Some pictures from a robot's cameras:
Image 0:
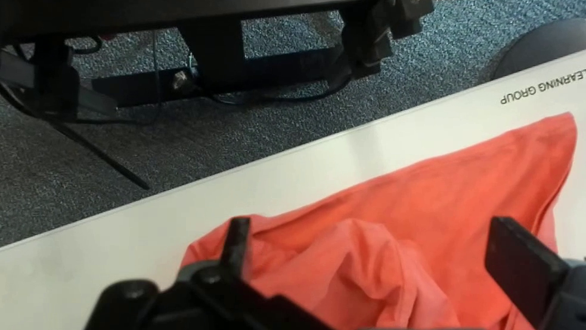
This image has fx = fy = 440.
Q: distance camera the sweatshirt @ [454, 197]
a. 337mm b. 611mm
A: a
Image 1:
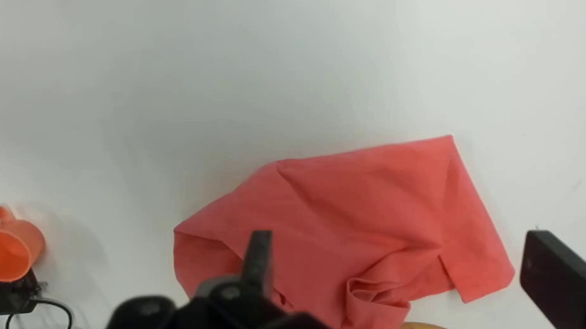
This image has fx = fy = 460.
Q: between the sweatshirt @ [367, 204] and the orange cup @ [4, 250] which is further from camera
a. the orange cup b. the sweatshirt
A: a
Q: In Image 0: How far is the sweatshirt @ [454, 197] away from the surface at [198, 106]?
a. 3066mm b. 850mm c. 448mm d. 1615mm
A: b
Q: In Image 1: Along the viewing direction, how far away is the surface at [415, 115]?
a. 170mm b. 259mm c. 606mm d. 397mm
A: d
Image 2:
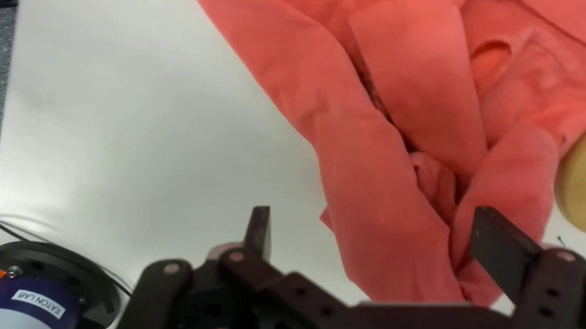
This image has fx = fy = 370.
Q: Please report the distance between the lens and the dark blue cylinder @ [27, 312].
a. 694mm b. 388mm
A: b
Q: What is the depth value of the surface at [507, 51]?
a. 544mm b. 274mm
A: b
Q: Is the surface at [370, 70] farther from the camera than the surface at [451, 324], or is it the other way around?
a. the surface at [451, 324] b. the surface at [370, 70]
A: b
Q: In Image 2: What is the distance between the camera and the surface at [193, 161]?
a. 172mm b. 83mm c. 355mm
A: c
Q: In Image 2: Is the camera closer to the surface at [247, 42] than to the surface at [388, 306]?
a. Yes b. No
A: b
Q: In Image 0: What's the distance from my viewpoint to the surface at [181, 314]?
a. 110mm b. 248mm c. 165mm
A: a
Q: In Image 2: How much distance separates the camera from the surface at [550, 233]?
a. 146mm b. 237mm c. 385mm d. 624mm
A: c
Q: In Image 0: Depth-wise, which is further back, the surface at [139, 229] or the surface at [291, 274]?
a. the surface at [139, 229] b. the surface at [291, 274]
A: a
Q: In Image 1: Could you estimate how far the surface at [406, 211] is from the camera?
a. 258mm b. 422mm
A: b
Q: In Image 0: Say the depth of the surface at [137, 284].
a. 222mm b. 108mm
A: b
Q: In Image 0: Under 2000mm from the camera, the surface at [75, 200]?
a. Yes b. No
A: a
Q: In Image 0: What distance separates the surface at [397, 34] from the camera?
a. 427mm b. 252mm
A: b
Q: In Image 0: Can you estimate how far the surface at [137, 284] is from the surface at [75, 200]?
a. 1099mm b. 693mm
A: a
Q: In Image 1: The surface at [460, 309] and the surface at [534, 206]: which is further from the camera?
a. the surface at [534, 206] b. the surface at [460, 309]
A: b
